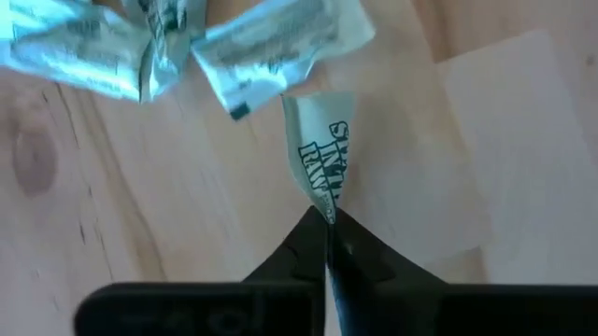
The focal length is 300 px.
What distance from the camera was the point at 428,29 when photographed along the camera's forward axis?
0.112 meters

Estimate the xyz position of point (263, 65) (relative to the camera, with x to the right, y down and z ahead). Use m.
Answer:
(-0.013, -0.038, 0.109)

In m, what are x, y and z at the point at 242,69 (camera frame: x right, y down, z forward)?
(-0.021, -0.037, 0.110)

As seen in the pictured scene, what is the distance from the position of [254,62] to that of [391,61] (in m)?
0.050

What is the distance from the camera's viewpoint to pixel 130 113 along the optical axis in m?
0.114

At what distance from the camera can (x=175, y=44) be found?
110 millimetres

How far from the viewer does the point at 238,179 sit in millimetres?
113

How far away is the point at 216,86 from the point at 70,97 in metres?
0.057

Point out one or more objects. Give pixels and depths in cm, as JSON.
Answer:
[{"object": "packet", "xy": [320, 168], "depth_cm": 9.5}]

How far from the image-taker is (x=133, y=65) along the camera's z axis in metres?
0.110

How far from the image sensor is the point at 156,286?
0.117 feet

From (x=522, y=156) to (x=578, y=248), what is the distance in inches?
1.59

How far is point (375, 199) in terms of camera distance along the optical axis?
0.370 feet

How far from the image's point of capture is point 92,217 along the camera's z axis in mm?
114
